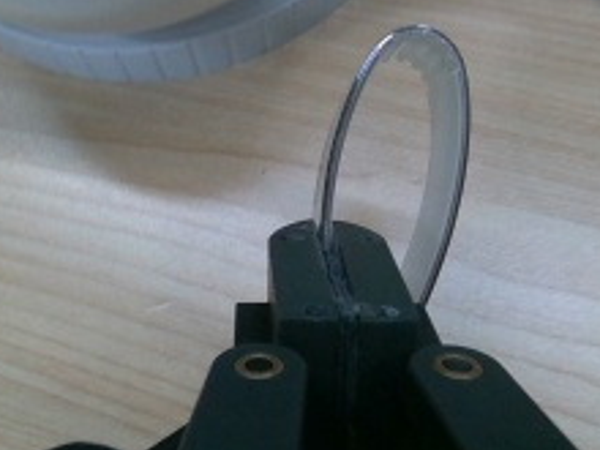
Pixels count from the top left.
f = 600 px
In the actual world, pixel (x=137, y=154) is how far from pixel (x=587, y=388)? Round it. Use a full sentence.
The distance separating pixel (x=137, y=154) and pixel (x=587, y=388) is roughly 5 inches.
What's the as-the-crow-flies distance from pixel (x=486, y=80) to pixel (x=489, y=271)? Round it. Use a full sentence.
From pixel (x=486, y=80) to pixel (x=489, y=271) it is 2 inches.
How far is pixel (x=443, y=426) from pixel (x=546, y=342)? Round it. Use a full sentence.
distance from pixel (x=443, y=426) to pixel (x=546, y=342) is roughly 4 inches
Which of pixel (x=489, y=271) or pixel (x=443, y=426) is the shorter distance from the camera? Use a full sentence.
In the depth comparison of pixel (x=489, y=271) and pixel (x=443, y=426), the closer one is pixel (x=443, y=426).
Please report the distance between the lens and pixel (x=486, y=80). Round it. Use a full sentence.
Pixel (x=486, y=80) lies at roughly 7 inches from the camera.
